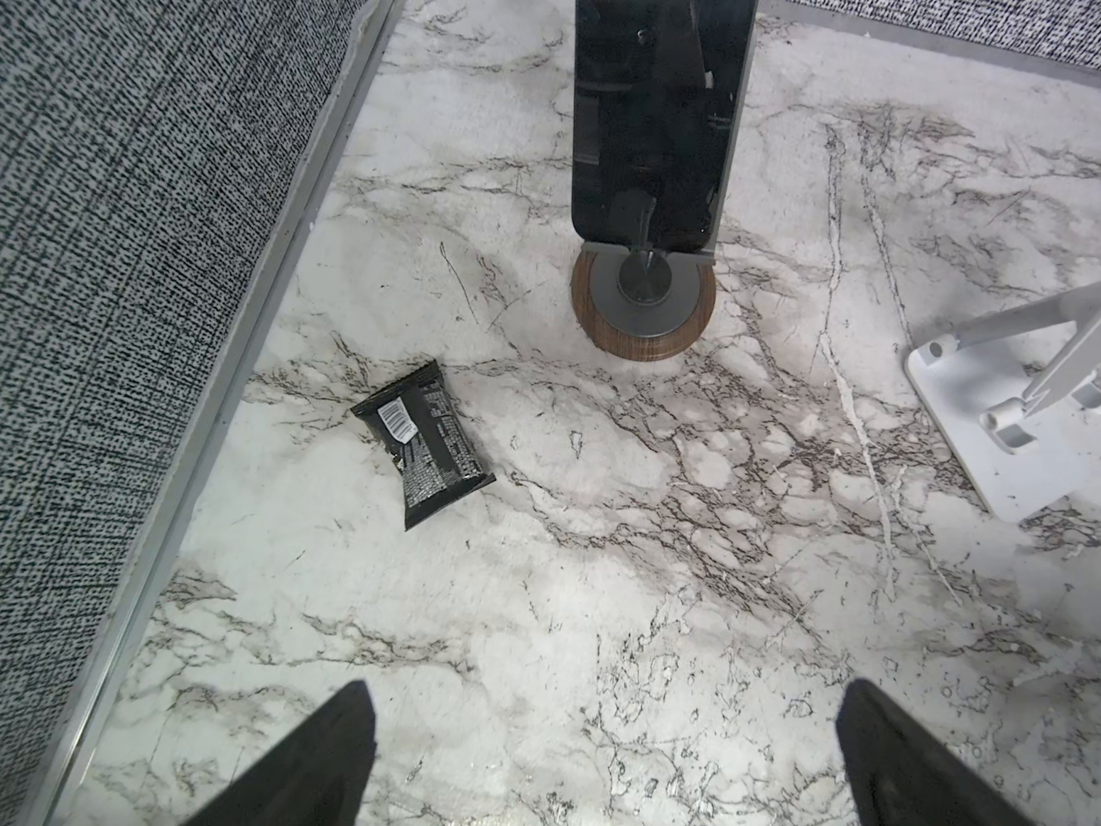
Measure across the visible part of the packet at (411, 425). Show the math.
Physical size ≈ 7.5 cm
Endpoints: (390, 383), (451, 503)
Size in the image = √((451 - 390)² + (503 - 383)²) = 135 px
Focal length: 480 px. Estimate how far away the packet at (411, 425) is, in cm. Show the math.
Distance from the camera = focal length × physical size / size in the image = 480 × 7.5 / 135 = 26.7 cm
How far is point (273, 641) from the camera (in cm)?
26.5
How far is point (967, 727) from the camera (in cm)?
26.2
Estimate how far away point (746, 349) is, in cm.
30.7
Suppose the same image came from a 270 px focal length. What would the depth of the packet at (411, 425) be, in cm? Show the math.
Distance from the camera = focal length × physical size / size in the image = 270 × 7.5 / 135 = 15.0 cm
